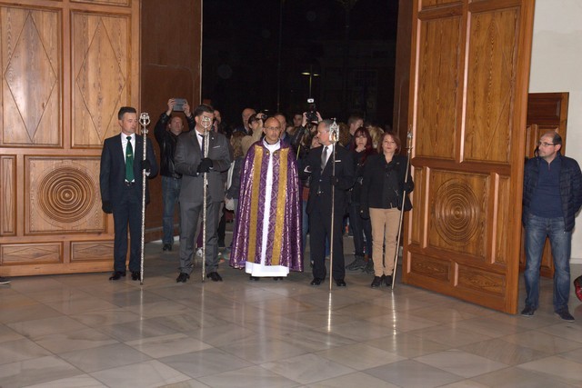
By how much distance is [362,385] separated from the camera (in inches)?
202

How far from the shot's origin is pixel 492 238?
24.0 feet

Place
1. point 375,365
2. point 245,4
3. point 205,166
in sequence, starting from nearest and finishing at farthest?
point 375,365 < point 205,166 < point 245,4

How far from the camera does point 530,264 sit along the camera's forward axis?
23.6 feet

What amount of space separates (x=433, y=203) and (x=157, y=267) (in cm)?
336

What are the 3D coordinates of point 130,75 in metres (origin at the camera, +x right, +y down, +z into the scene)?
(-1.81, -1.33, 8.52)

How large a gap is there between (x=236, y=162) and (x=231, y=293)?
179cm

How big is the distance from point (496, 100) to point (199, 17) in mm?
5727

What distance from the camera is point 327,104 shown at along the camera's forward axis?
29.8 meters

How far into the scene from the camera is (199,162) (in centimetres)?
809

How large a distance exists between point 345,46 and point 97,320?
71.4 ft

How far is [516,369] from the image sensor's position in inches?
220

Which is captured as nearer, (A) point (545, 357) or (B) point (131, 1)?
(A) point (545, 357)

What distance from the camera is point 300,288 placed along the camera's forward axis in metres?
8.10

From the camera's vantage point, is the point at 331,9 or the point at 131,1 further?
the point at 331,9

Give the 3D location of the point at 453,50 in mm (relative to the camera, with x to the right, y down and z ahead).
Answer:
(1649, -1460, 7695)

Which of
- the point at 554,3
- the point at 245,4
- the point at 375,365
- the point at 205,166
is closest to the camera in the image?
the point at 375,365

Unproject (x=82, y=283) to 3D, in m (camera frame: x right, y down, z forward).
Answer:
(-2.22, 0.96, 8.05)

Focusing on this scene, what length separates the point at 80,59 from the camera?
8305 mm

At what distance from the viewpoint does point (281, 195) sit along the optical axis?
8336 millimetres

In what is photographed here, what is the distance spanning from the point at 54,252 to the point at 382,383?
4.66 metres

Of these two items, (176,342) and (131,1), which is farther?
(131,1)

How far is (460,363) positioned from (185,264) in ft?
11.7
